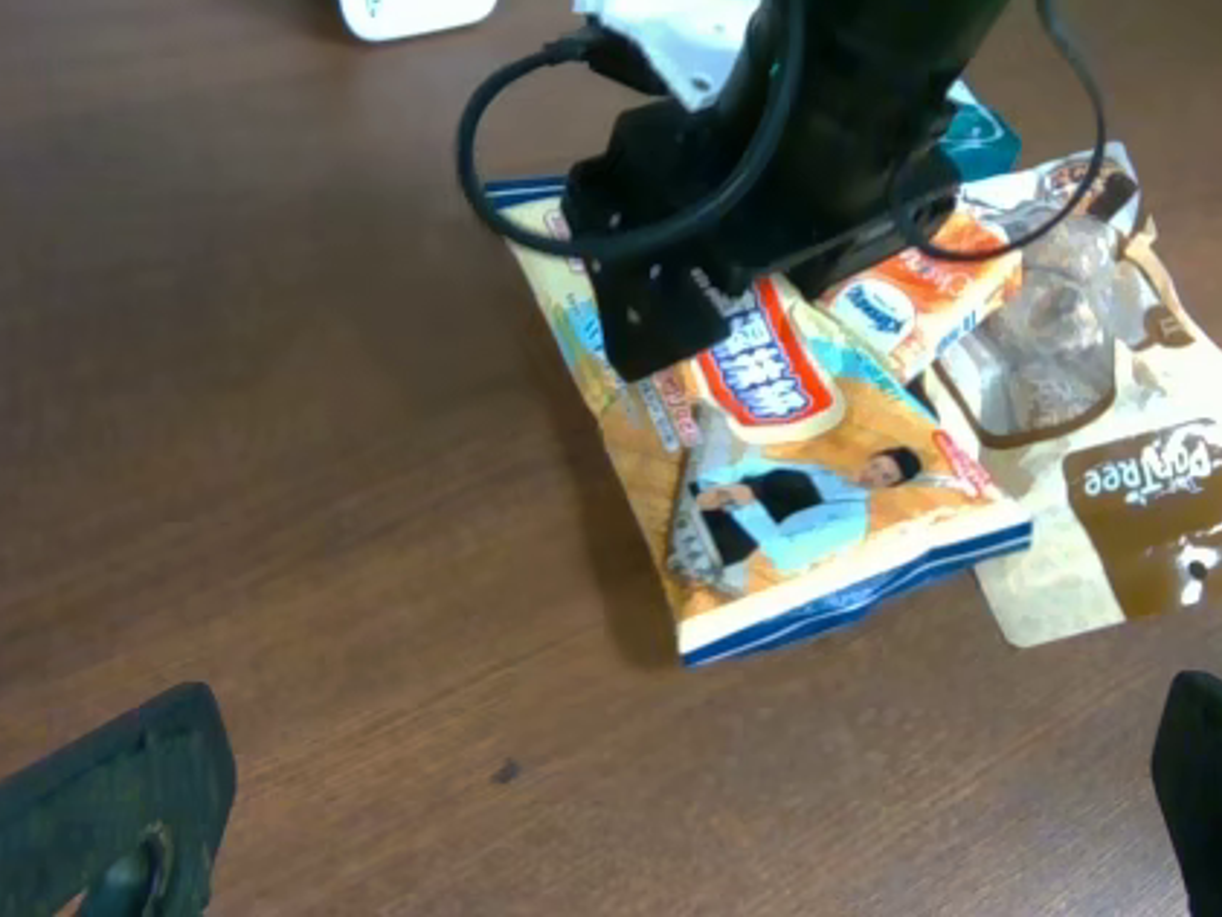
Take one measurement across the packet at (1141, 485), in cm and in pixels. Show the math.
Physical size ~ 14.9 cm
Endpoints: (1074, 277), (1180, 606)
Size in pixels = sqrt((1180 - 1074)**2 + (606 - 277)**2) = 346 px
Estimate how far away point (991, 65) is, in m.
0.597
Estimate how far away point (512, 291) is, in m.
0.409
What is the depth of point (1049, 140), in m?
0.554
